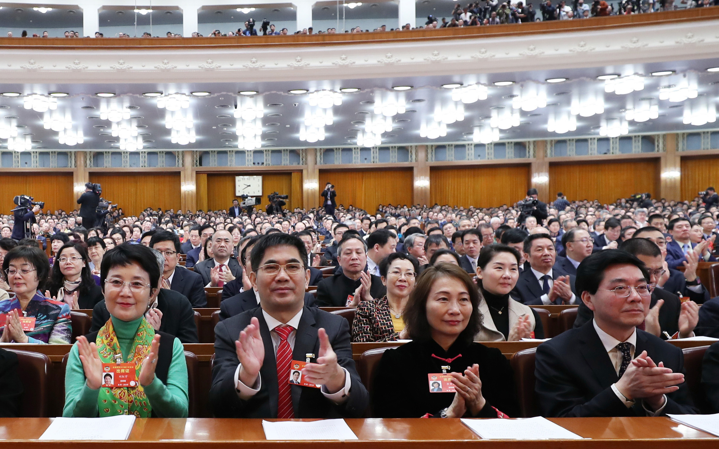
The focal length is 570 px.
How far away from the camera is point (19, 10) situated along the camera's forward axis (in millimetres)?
19515

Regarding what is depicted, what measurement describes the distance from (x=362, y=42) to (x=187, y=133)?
8.75m

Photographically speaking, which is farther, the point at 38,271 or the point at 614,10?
the point at 614,10

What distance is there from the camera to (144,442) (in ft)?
4.33

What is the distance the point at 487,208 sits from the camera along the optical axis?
79.0 feet

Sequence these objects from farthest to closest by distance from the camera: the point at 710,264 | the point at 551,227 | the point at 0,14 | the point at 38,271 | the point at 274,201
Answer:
the point at 0,14 → the point at 274,201 → the point at 551,227 → the point at 710,264 → the point at 38,271

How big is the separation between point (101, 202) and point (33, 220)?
264cm

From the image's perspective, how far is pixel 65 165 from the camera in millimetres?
23698

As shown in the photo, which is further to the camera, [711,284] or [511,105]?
[511,105]

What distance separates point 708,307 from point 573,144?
22168mm

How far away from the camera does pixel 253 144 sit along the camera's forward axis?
21803 mm

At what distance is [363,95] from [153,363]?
14.1 metres

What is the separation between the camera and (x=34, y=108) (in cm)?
1415

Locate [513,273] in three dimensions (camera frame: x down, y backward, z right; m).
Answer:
(0.28, -3.45, 0.88)

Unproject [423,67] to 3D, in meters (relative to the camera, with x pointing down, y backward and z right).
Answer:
(-3.67, -13.47, 1.43)

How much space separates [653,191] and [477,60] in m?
14.4

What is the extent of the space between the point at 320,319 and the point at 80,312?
8.30 feet

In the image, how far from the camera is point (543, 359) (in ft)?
7.48

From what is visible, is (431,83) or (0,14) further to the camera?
(0,14)

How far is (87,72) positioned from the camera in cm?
1281

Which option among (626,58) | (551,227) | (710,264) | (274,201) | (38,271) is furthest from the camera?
(274,201)

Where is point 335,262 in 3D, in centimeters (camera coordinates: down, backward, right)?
(46, -691, -31)

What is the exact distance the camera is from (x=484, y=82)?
1419cm
